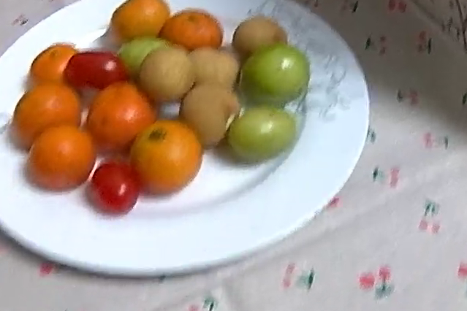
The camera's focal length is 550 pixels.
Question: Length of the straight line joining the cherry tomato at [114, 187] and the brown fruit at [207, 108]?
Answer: 0.055 m

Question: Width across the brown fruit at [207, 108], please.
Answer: 0.026 m

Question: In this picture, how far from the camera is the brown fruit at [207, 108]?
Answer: 0.239 m

